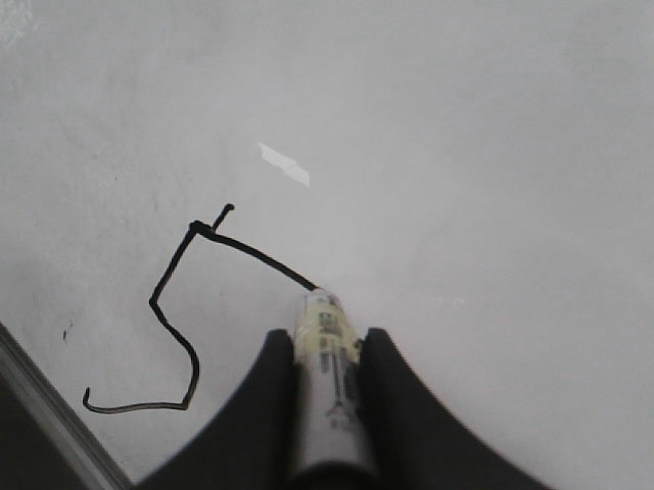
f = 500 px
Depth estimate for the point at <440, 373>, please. 17.8 cm
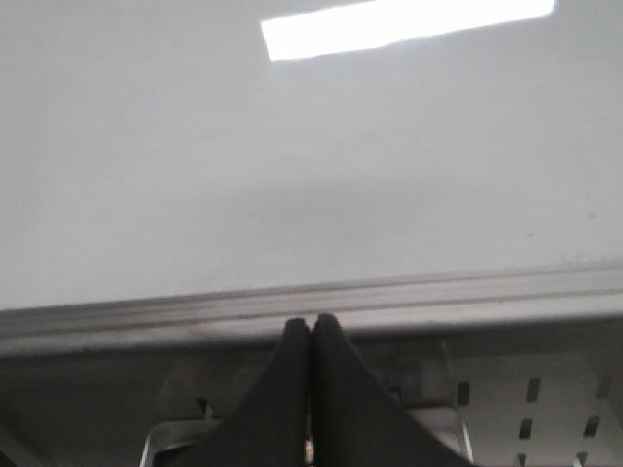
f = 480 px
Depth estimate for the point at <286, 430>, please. 7.0 cm
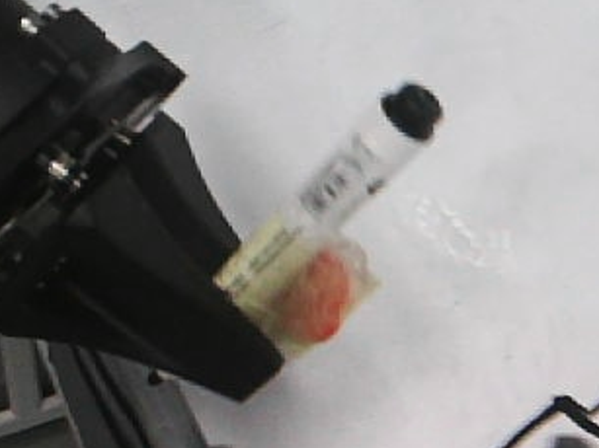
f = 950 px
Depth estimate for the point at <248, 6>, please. 45.5 cm
